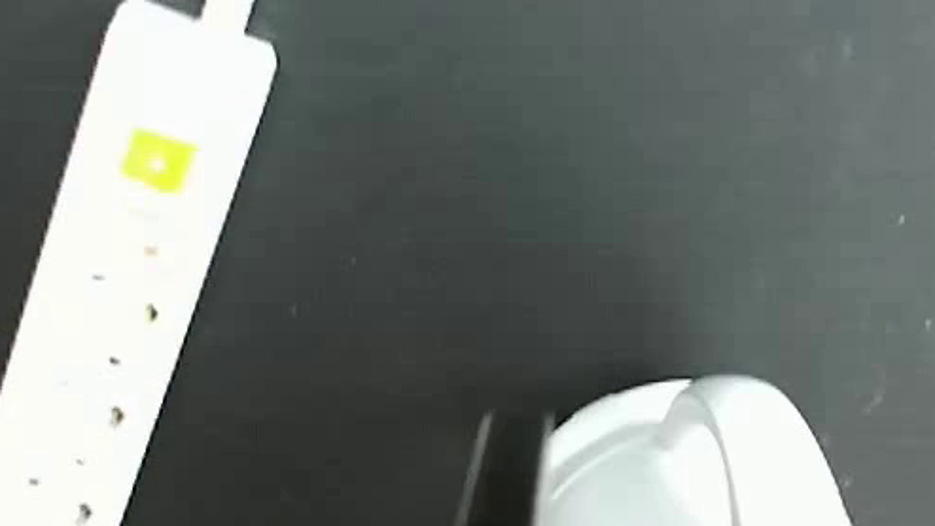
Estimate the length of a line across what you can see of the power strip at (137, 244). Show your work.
Physical span ~ 5.3 cm
Opposite edges: (49, 217), (208, 266)
Span in the image = sqrt((208 - 49)**2 + (266 - 217)**2) = 166 px
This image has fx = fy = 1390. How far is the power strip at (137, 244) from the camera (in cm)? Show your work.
Distance from the camera = focal length * physical span / span in the image = 1390 * 5.3 / 166 = 44.4 cm
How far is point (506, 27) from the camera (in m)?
0.47
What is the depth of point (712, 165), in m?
0.51
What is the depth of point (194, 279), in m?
0.48
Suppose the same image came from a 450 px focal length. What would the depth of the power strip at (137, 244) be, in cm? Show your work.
Distance from the camera = focal length * physical span / span in the image = 450 * 5.3 / 166 = 14.4 cm
